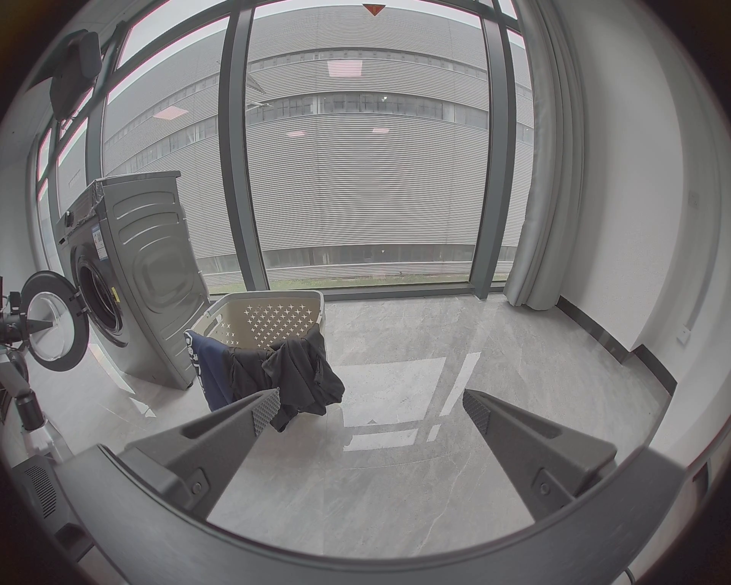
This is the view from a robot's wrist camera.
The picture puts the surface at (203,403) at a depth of 58 cm.
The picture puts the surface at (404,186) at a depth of 104 cm.
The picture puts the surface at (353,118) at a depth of 83 cm.
